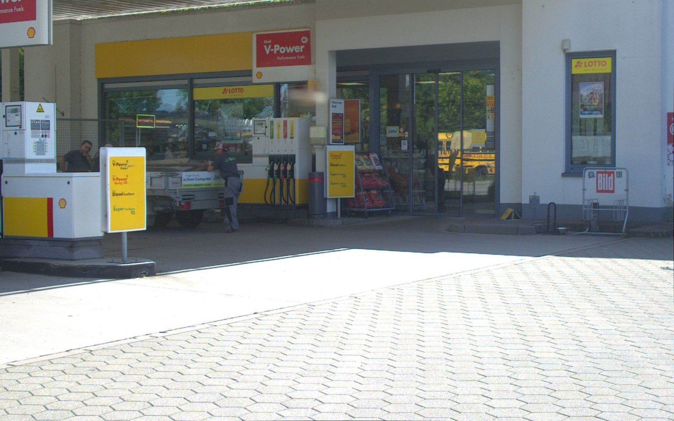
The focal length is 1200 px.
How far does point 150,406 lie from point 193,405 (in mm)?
269

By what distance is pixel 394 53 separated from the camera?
23716mm

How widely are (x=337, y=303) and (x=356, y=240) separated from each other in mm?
7409

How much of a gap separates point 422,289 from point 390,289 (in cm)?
47

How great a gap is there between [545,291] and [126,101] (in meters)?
18.0

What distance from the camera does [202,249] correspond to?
1767 cm

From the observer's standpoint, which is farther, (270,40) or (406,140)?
(406,140)

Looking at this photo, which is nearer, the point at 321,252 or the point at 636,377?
the point at 636,377

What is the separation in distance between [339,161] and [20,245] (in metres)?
8.76

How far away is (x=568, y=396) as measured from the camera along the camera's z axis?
24.9ft

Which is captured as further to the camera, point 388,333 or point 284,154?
point 284,154

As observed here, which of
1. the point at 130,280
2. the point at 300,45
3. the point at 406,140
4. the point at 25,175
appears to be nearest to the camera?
the point at 130,280

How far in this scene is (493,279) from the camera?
13897mm

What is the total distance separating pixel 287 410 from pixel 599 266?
8509 mm

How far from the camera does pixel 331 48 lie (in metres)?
23.0

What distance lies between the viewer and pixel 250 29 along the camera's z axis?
1019 inches

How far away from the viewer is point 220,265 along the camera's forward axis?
15663 millimetres

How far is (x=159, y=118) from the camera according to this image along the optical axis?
2971 cm

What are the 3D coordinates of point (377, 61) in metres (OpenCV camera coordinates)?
(0.86, -2.87, 23.95)

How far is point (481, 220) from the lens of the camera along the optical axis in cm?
2203

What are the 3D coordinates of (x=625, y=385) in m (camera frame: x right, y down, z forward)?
(1.91, 1.18, 7.93)

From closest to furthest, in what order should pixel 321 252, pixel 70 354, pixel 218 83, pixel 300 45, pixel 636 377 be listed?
pixel 636 377 < pixel 70 354 < pixel 321 252 < pixel 300 45 < pixel 218 83

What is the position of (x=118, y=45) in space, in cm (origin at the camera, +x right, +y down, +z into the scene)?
(-505, -372, 2807)
